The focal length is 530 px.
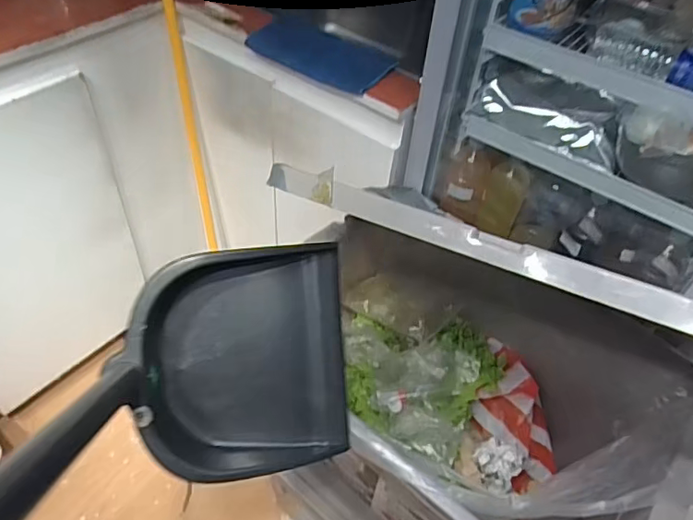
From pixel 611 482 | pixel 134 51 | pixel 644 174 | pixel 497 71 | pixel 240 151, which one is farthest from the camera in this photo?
pixel 240 151

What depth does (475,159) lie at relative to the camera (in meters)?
1.00

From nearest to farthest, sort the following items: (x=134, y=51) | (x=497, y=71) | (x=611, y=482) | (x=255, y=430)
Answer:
(x=255, y=430), (x=611, y=482), (x=497, y=71), (x=134, y=51)

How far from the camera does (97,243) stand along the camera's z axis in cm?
127.1

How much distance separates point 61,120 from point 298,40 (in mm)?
500

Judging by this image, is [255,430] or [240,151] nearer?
[255,430]

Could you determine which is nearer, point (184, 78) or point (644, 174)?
point (644, 174)

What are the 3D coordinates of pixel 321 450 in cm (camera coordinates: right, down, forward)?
(-2.8, 21.5, 60.4)

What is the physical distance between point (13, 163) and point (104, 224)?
0.26m

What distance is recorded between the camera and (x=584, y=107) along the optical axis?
0.86 meters

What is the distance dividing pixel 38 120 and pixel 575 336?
41.80 inches

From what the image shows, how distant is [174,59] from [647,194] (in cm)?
96.3

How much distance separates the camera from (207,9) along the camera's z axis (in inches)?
42.05

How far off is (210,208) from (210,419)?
89.1cm

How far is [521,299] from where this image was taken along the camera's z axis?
0.96 meters

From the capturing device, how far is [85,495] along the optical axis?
4.186 feet

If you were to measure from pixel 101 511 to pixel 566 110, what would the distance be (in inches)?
51.94

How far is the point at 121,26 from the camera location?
105.7 centimetres

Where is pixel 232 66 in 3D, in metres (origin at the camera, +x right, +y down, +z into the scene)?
(-0.239, -0.407, 1.123)

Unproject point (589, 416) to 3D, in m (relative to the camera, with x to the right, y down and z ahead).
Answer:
(0.402, 0.259, 0.885)

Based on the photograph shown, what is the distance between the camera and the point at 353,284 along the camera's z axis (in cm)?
103.0

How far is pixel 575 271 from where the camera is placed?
0.48 m
